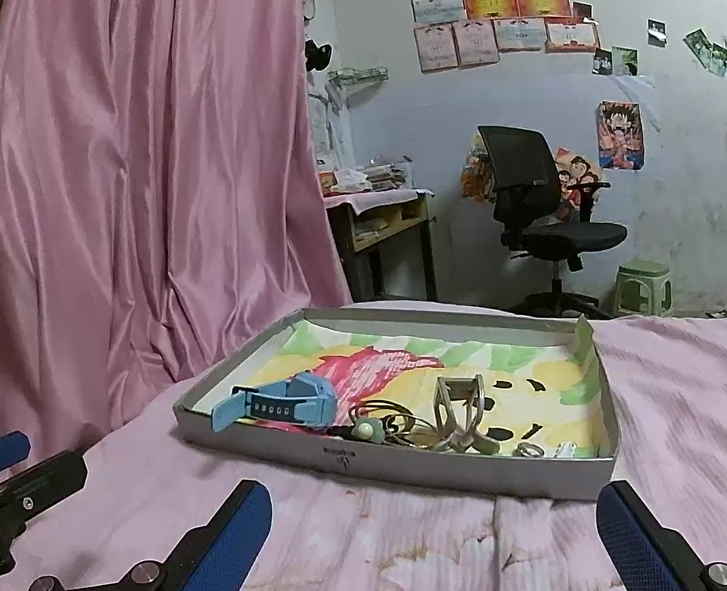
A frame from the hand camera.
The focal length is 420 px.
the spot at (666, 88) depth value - 1.51 m
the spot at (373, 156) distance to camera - 2.12 m
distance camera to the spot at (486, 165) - 1.97 m
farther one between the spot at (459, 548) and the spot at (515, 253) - The spot at (515, 253)
